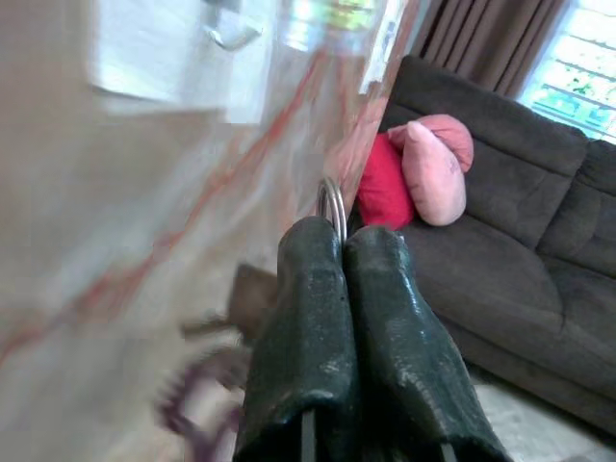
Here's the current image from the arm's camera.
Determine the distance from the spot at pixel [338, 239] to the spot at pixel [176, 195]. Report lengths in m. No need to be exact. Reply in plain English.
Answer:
Approximately 0.09 meters.
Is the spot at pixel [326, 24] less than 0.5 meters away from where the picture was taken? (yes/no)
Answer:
yes
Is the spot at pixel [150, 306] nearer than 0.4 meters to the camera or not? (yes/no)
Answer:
yes
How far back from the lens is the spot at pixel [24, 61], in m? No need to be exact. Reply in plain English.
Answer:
About 0.08 meters.
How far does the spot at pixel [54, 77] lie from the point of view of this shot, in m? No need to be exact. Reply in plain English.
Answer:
Maybe 0.09 meters.
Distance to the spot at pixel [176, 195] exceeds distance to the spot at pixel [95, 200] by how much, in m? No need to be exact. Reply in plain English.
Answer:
Around 0.04 meters, I think.
